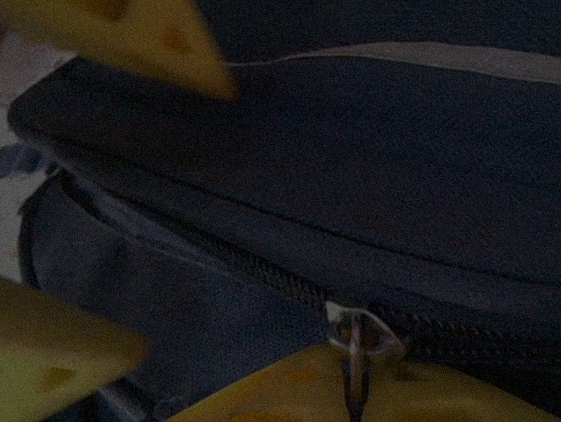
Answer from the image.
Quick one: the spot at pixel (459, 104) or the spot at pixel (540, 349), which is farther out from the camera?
the spot at pixel (459, 104)

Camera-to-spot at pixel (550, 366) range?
8.0 cm

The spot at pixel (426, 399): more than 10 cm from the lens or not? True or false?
false

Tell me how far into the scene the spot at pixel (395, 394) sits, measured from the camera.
7.4 cm

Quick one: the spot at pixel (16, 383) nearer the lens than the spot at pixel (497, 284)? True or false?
false

